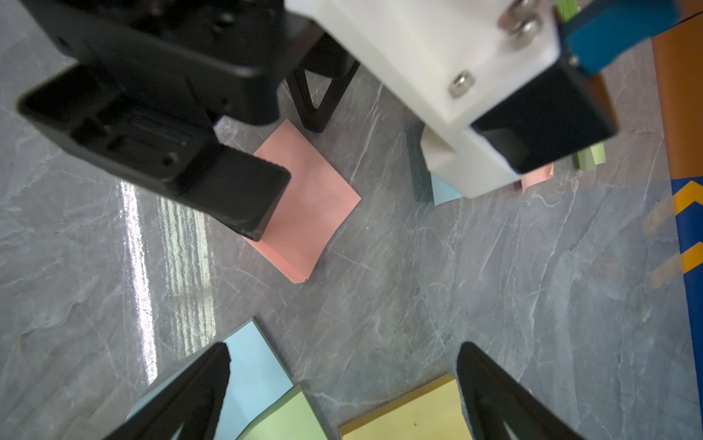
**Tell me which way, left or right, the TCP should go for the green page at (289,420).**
My answer: left.

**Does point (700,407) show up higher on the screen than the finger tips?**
No.

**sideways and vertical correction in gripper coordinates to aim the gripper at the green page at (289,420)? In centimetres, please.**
It's 3.7 cm left and 10.1 cm down in the gripper's frame.

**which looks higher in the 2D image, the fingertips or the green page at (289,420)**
The fingertips are higher in the 2D image.

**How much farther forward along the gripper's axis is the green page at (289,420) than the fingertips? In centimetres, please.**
2.7 cm in the pointing direction.

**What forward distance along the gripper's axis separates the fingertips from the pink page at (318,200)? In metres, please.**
0.108 m from the fingertips.

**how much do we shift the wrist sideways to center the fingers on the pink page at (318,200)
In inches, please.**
0.8 in left or so.

